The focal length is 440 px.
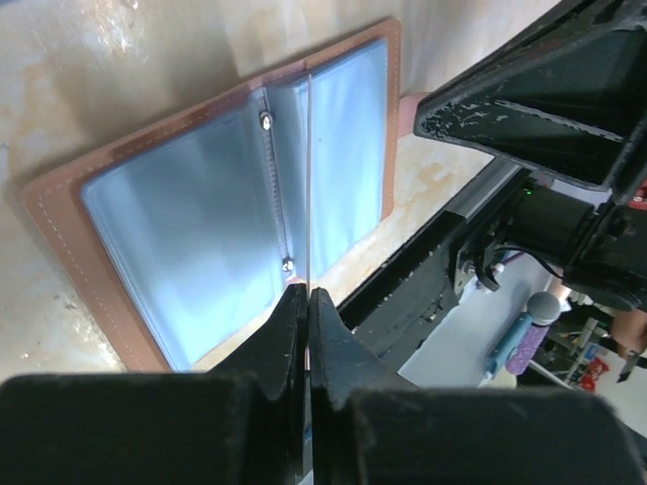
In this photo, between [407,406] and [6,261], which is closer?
[407,406]

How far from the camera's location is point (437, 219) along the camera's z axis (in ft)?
1.179

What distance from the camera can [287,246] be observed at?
18.8 cm

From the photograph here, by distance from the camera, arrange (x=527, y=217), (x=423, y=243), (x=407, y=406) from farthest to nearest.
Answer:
(x=527, y=217), (x=423, y=243), (x=407, y=406)

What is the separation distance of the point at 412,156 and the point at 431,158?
25mm

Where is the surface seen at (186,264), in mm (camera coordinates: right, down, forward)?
(-49, 8, 153)

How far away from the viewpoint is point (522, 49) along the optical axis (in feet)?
0.543

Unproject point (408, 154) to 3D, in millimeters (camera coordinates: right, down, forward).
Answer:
(48, -50, 250)

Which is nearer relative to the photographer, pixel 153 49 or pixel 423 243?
pixel 153 49

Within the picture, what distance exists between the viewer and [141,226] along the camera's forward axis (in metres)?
0.134

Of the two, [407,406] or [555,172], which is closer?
[407,406]

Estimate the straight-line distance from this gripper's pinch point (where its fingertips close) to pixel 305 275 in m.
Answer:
0.056

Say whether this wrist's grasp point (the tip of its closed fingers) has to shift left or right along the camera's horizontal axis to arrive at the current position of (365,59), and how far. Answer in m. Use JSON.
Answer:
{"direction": "right", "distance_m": 0.023}

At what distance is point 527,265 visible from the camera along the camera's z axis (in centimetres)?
61.9

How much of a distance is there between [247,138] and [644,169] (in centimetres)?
13.8

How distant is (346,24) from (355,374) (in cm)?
14.2

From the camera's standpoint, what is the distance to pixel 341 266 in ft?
0.823

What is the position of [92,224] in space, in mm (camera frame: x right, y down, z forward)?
(-68, -5, 125)

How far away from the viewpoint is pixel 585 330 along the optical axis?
5.328 m

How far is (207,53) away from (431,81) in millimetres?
139

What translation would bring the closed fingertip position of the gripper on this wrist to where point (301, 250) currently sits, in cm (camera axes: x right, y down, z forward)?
(-0.4, -1.6, 4.5)

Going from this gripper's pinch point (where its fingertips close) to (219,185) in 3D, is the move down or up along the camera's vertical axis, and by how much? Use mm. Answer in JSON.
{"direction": "up", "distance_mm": 39}

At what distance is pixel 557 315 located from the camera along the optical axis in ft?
2.394

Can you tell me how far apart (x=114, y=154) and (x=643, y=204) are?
18.4 cm

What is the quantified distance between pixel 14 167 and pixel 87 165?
0.017 m

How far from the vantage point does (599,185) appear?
17.1 centimetres

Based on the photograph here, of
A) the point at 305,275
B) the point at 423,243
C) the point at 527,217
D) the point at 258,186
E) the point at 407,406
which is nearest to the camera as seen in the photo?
the point at 407,406
